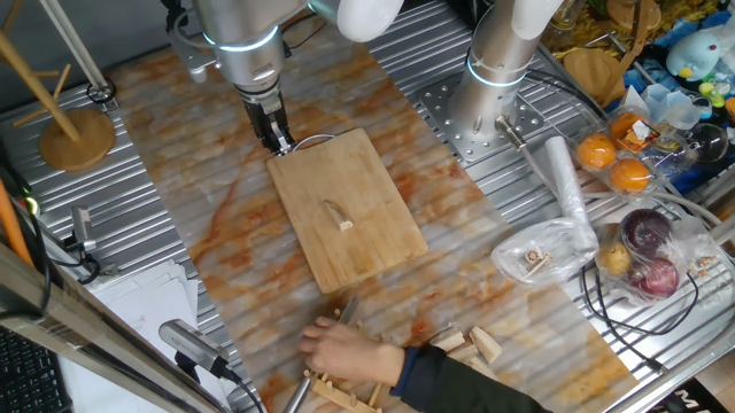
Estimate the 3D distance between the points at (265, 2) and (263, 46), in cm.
6.9
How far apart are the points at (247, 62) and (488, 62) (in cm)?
53.1
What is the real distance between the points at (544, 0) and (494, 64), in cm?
17.0
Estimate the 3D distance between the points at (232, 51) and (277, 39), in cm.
6.4
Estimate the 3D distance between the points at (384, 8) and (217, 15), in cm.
19.8
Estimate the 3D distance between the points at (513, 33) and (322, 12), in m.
0.456
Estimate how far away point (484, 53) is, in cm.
103.6
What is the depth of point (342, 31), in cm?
64.2
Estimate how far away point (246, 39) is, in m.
0.667
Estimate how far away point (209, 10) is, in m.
0.628
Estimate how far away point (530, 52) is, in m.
1.018
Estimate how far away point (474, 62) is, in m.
1.077
